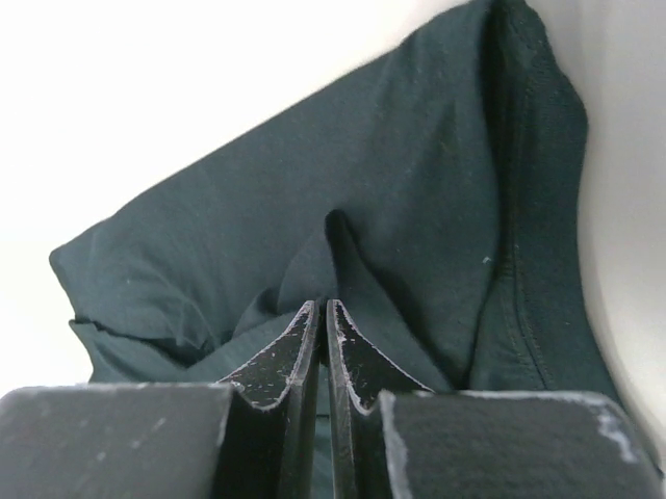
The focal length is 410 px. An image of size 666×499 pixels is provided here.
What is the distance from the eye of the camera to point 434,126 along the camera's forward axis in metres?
0.15

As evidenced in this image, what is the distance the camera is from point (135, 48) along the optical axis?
300 millimetres

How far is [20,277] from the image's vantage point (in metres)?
0.89

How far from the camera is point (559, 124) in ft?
0.41

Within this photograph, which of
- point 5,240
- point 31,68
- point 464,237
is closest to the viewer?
point 464,237

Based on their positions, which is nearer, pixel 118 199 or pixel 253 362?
pixel 253 362

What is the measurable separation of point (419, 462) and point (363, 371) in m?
0.06

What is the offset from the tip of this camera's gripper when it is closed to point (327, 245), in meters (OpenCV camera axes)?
(0.001, -0.023, 0.043)

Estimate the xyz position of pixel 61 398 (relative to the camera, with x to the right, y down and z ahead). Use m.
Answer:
(-0.022, 0.012, 0.033)

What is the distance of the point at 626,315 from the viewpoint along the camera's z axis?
0.13 m

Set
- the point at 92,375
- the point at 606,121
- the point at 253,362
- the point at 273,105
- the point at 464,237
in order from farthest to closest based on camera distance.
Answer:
the point at 92,375, the point at 273,105, the point at 464,237, the point at 606,121, the point at 253,362

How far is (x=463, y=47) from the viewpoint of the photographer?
5.06 inches

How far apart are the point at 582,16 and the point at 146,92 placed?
0.953 feet

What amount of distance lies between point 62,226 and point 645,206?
0.65m

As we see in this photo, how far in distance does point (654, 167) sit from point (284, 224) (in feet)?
0.55

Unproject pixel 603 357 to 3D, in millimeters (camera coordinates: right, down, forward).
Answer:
(94, 36, 141)

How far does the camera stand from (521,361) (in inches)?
6.07

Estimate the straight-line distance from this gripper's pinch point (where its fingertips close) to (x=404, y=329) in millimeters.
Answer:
47

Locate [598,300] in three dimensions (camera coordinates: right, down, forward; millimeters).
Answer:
(90, 16, 137)

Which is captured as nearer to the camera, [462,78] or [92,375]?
[462,78]

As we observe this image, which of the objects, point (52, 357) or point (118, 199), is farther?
point (52, 357)

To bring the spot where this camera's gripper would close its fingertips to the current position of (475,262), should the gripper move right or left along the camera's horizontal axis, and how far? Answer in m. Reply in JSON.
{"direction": "right", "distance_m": 0.057}

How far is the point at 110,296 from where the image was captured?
1.588ft

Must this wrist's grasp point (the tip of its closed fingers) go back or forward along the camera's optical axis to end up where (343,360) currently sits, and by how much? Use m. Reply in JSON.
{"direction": "back", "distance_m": 0.058}

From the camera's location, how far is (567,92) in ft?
0.40

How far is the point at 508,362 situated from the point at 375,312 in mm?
59

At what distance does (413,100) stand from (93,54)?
13.06 inches
